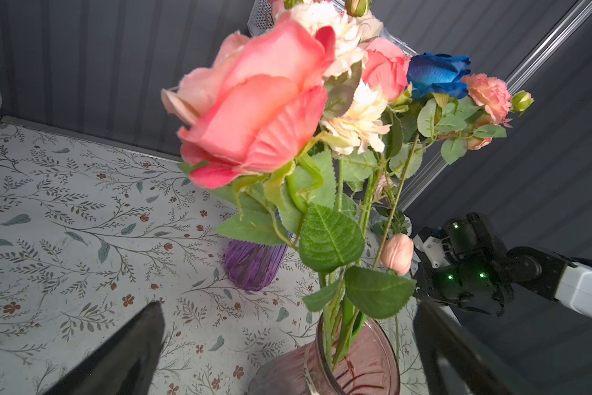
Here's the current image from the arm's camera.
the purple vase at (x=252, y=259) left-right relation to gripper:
Left.
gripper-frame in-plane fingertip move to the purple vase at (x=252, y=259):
0.061m left; 0.245m down.
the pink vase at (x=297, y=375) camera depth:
0.286m.
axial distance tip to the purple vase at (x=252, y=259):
0.273m.
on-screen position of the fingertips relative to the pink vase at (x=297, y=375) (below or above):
Above.
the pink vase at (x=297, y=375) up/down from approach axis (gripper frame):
0.234m down.
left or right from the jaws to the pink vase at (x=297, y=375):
Right.
